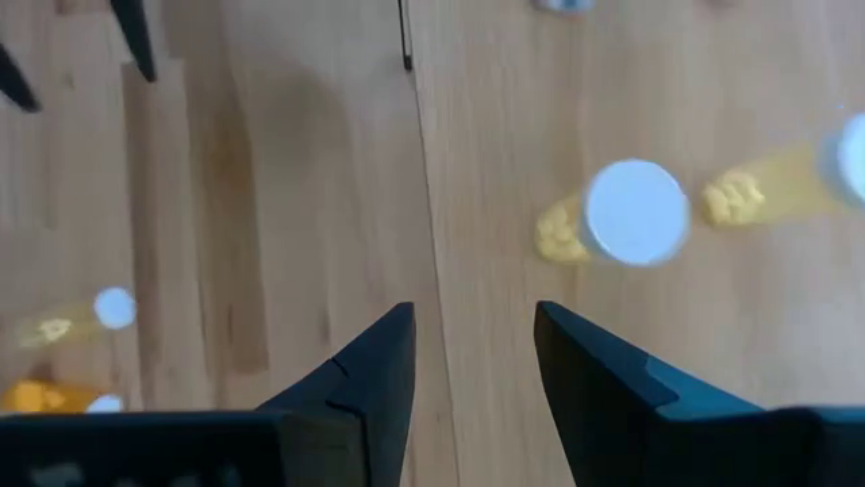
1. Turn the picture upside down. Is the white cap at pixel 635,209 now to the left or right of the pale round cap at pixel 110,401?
left
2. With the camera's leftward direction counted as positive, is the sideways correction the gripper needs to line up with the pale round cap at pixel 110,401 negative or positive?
positive
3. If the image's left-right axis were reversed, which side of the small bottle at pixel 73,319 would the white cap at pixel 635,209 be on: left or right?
left
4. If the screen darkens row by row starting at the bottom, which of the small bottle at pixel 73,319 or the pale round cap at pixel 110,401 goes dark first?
the pale round cap
